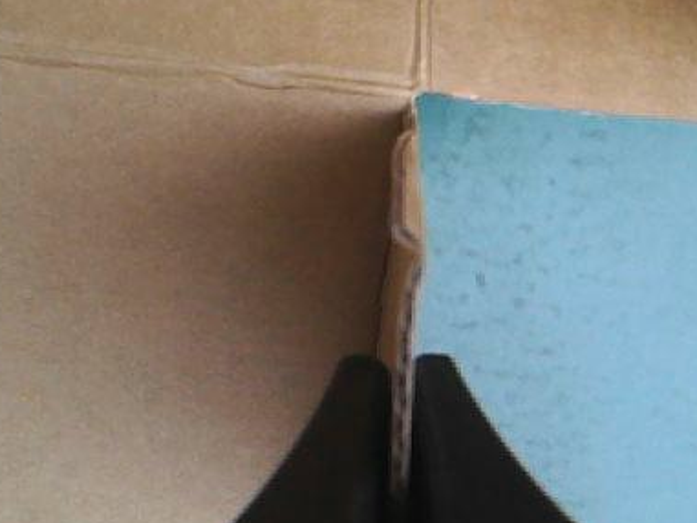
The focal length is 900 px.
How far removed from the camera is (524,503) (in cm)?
8.4

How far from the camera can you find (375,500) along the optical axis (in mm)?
91

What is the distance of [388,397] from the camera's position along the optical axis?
107 millimetres

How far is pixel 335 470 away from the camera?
0.091m
